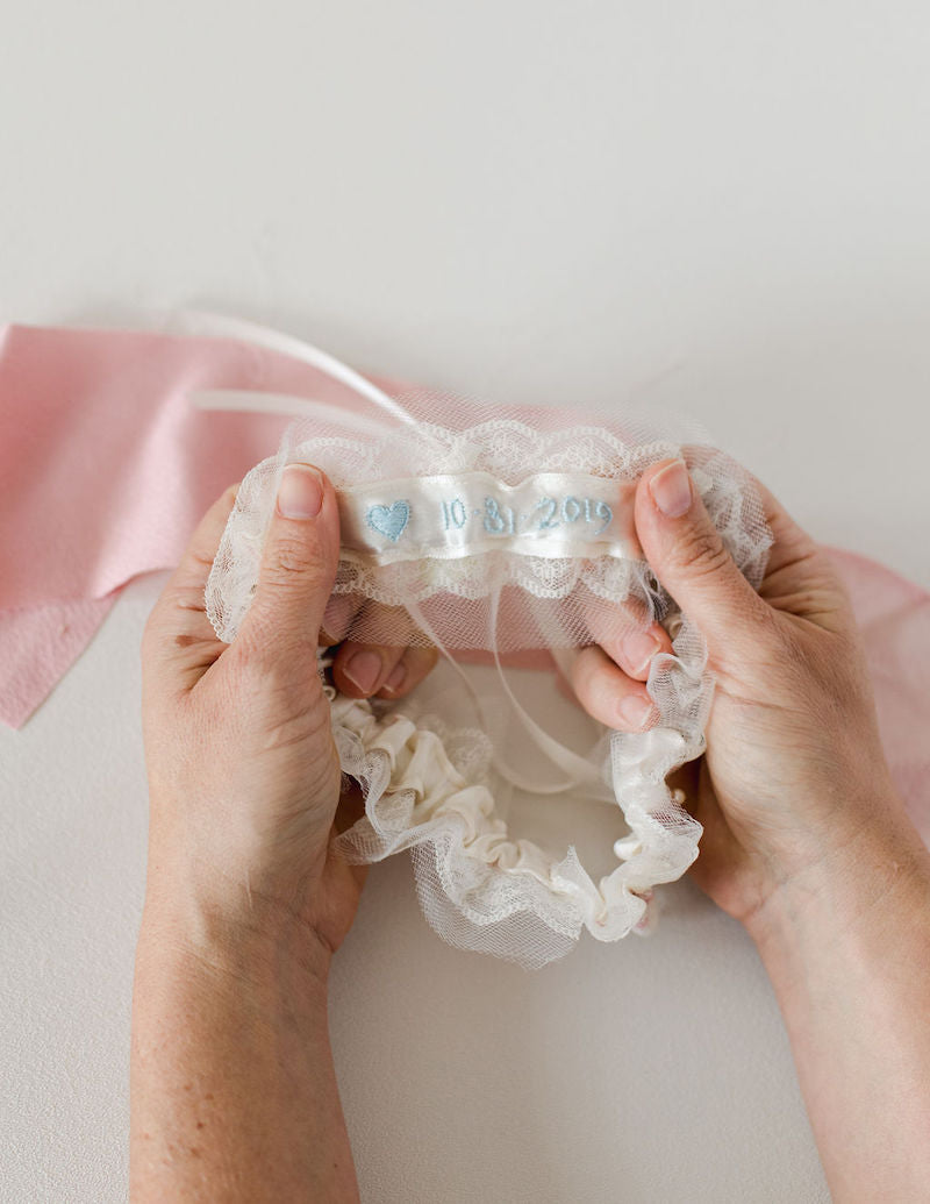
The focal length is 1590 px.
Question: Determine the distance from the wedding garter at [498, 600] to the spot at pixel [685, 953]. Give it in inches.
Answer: About 4.8 inches

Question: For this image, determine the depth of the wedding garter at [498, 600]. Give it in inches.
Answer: About 18.7 inches

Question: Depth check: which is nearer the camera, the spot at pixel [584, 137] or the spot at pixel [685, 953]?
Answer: The spot at pixel [685, 953]

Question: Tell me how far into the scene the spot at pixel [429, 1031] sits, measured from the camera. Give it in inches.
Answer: About 18.5 inches

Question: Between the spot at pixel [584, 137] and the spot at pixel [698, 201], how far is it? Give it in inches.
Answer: About 1.9 inches

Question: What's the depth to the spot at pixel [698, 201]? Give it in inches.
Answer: About 23.3 inches

